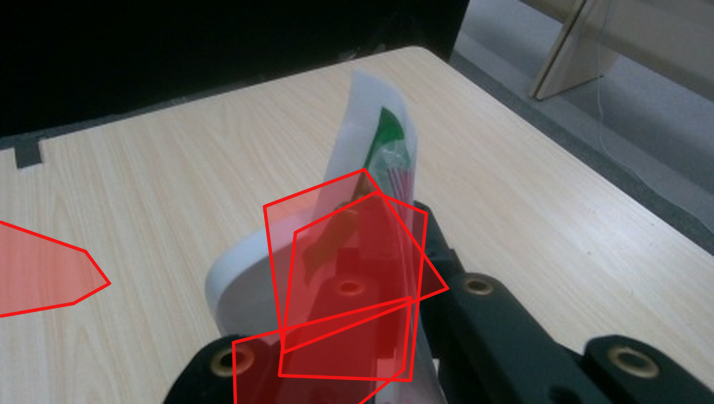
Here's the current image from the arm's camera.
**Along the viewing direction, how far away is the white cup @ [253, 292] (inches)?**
5.3 inches

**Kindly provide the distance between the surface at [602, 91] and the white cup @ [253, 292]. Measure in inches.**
84.3 inches

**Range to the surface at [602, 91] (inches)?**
70.2 inches

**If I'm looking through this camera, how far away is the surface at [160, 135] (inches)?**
16.3 inches

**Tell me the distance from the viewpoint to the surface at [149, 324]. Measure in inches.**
11.0 inches

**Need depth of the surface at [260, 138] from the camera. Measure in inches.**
16.7 inches

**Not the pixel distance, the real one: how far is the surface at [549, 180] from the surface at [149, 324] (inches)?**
16.8 inches

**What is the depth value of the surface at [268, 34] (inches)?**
31.1 inches

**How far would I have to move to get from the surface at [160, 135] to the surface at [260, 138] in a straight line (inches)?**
4.4 inches

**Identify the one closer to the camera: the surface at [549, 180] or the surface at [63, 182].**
The surface at [63, 182]

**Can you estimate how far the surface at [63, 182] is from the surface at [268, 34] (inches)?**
22.0 inches

